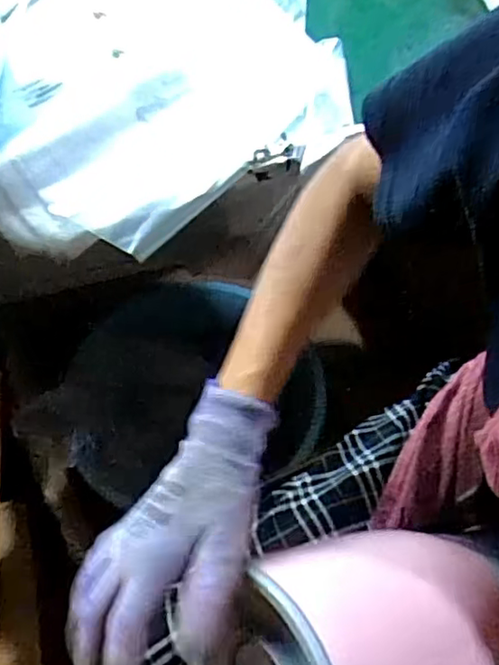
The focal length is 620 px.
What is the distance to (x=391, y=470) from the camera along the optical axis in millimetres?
526

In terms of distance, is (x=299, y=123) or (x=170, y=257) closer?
(x=299, y=123)

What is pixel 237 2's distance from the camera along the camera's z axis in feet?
2.277

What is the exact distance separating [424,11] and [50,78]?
40.3 centimetres

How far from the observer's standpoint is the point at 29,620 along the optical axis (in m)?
0.711

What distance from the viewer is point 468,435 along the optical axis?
53.0 centimetres

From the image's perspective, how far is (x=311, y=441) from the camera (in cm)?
81.7

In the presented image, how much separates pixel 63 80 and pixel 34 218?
164mm

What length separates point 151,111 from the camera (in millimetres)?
566

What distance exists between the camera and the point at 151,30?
0.668 m

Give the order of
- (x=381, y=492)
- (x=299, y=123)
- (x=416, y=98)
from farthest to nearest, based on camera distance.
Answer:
(x=299, y=123), (x=381, y=492), (x=416, y=98)

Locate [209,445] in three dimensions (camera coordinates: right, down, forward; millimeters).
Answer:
(-24, 69, 380)

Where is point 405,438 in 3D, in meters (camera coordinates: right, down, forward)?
(0.134, 0.092, 0.545)

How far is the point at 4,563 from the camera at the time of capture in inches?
28.19

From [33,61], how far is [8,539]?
1.708 feet

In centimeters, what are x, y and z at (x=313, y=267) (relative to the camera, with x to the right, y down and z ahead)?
(4.3, -4.3, 41.7)

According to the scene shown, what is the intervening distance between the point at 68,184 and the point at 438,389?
38.1 cm

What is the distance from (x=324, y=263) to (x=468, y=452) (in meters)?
0.219

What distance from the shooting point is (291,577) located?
1.171ft

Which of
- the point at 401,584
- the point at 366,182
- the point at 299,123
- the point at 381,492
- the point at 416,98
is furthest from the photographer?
the point at 299,123

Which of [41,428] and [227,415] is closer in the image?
[227,415]

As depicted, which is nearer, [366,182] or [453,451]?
[366,182]

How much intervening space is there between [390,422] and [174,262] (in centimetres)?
28.1
